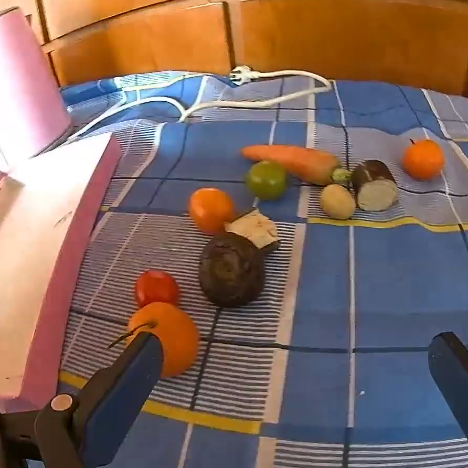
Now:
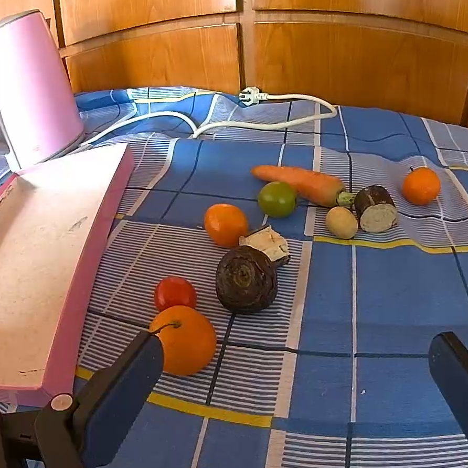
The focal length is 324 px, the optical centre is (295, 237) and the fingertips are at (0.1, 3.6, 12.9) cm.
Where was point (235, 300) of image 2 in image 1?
[218, 293]
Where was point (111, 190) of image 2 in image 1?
[94, 182]
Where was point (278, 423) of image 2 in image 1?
[268, 429]
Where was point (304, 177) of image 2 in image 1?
[295, 155]
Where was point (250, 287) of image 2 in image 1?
[233, 278]
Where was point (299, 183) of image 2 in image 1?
[290, 161]
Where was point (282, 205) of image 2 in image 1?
[272, 186]
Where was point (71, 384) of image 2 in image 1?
[54, 388]
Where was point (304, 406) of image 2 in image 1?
[296, 410]
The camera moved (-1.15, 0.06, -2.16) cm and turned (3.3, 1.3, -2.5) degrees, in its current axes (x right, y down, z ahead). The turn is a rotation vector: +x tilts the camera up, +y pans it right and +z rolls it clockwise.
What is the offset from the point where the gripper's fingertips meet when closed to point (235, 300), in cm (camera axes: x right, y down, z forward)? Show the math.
Match in image 1: (218, 293)
Lens distortion: small
With the camera's turn undone = (218, 293) rotated by (-3.3, -1.3, 2.5) degrees = (206, 309)
Disparity in x = 206 - 235 = -29 px
Pixels from centre = 206 - 295 = -89 px
Depth = (focal length × move right - pixels from centre × move ahead) / disparity = (324 × (-1.15) - (-89) × (-2.16)) / (-29) = (-372.6 - 192.24) / (-29) = -564.84 / (-29) = 19.5 cm
Right of the camera = (x - centre x) × depth / focal length = (235 - 295) × 19.5 / 324 = -3.6 cm
Down from the camera = (y - centre y) × depth / focal length = (300 - 237) × 19.5 / 324 = 3.8 cm
From the fingertips = (right, down, depth) - fingertips = (-3.6, 3.8, 19.5) - (0.1, 3.6, 12.9) = (-3.7, 0.2, 6.6) cm
Would the fingertips close on that exact spot? no
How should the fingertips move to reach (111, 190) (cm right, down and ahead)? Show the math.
Match in image 1: (94, 182)
Lens distortion: too large to triangulate
Depth by eye ≈ 27.2 cm
Right of the camera ≈ -17.6 cm
Down from the camera ≈ -4.5 cm
From the fingertips = (right, down, depth) - fingertips = (-17.6, -4.5, 27.2) - (0.1, 3.6, 12.9) = (-17.7, -8.1, 14.3) cm
Would the fingertips close on that exact spot? no
